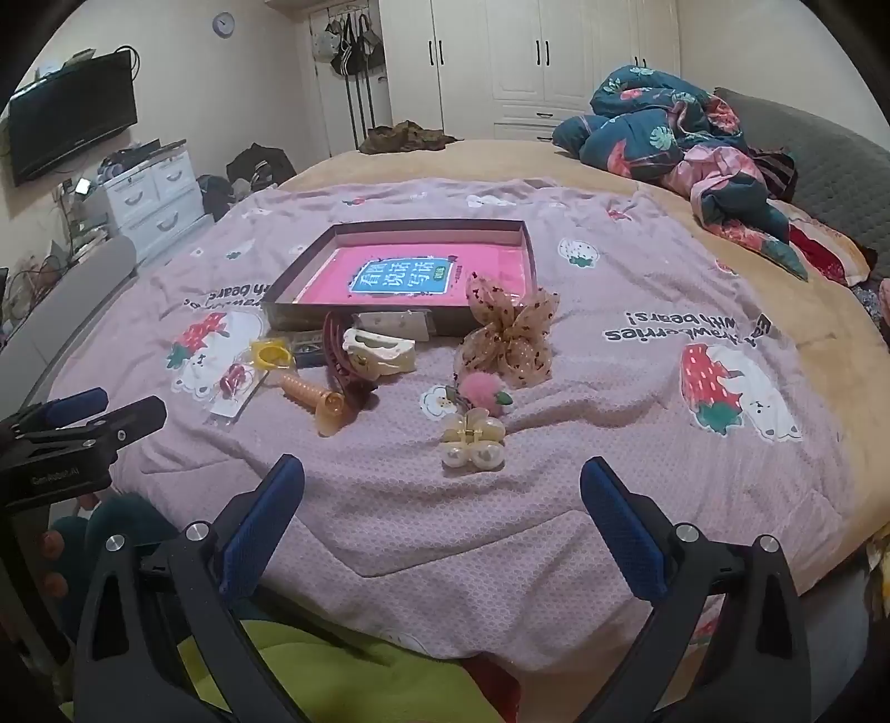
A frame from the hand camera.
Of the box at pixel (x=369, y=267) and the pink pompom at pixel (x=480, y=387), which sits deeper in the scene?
The box

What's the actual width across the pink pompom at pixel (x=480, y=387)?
4 centimeters

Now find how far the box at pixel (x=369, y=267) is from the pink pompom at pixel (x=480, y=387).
29 centimeters

